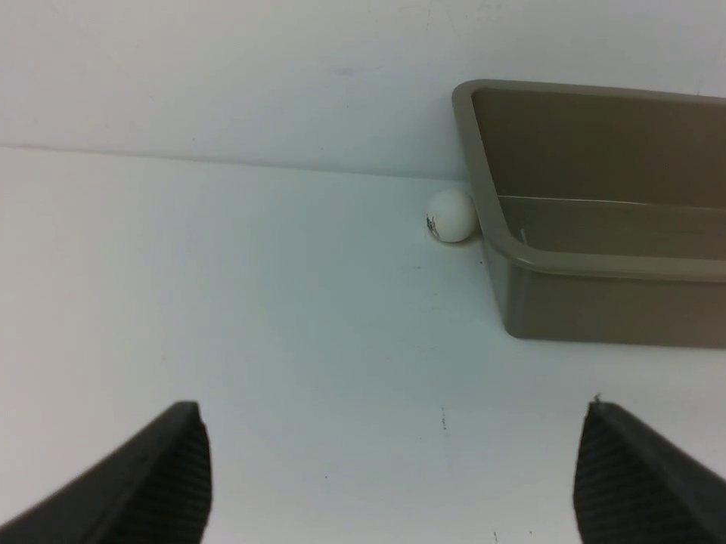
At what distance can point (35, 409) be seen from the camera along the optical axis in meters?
0.378

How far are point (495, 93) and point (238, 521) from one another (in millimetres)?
363

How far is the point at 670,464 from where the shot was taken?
0.092 metres

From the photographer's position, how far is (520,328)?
1.435 ft

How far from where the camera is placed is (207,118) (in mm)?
559

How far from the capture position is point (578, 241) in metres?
0.543

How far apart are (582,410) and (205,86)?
368mm

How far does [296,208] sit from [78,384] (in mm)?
219

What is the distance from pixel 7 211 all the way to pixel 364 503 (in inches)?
13.57

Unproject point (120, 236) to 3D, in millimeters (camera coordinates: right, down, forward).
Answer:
(-174, -26, 498)

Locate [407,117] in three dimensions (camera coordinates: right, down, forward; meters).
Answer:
(0.036, -0.127, 0.561)

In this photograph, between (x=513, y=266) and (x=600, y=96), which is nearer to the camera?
(x=513, y=266)

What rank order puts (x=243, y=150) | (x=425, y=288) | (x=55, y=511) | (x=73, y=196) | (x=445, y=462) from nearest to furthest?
(x=55, y=511)
(x=445, y=462)
(x=425, y=288)
(x=73, y=196)
(x=243, y=150)

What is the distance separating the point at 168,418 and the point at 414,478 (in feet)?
0.911

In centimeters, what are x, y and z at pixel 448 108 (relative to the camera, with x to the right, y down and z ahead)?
(6.9, -13.4, 55.7)

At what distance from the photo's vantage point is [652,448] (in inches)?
3.79

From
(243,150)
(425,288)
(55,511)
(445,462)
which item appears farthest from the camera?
(243,150)

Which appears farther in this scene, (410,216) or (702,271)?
(410,216)

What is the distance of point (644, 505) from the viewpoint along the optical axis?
9.3 cm

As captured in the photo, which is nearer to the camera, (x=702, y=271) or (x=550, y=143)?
(x=702, y=271)

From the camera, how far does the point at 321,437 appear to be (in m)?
0.380

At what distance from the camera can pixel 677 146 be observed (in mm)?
560

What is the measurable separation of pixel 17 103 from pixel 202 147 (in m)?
0.142
